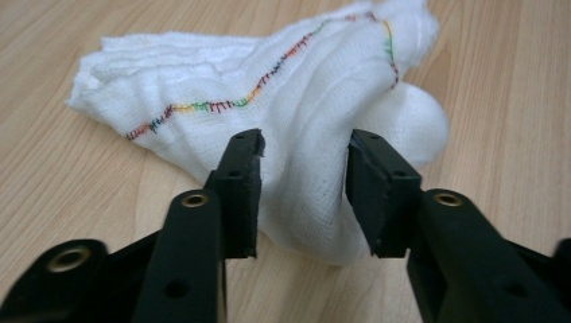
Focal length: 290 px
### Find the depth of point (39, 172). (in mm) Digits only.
160

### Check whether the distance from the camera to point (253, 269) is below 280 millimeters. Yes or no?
Yes.

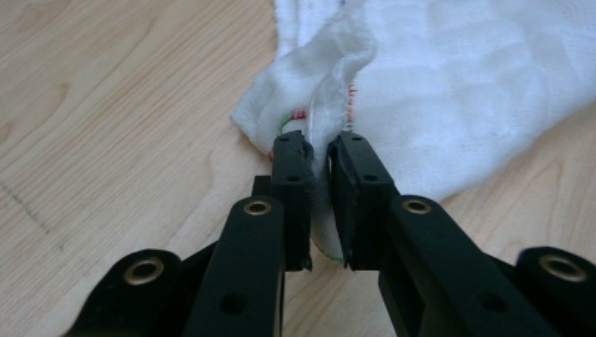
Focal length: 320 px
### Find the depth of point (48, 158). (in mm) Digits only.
152

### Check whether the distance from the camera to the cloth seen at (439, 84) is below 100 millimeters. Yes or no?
No.

